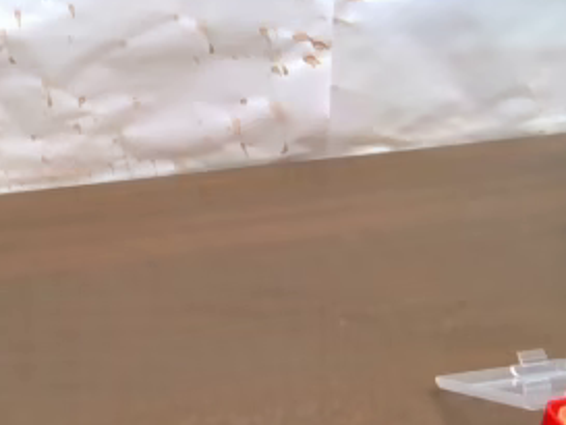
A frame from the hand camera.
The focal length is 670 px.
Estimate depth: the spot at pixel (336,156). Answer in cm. 66.8 cm
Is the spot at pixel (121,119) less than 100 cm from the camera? Yes
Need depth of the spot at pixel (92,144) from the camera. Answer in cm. 58.6 cm
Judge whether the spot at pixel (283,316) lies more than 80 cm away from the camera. No
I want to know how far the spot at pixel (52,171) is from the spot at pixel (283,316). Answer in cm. 27.9 cm
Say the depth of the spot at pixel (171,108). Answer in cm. 59.8 cm
